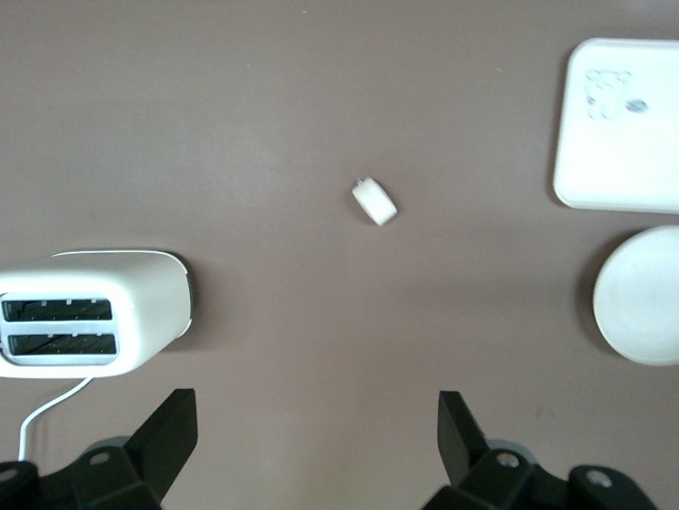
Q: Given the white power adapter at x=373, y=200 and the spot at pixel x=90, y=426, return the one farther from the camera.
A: the spot at pixel x=90, y=426
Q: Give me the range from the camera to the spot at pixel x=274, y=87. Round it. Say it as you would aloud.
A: fifty-seven centimetres
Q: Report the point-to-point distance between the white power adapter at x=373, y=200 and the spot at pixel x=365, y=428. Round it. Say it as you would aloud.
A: thirty-six centimetres
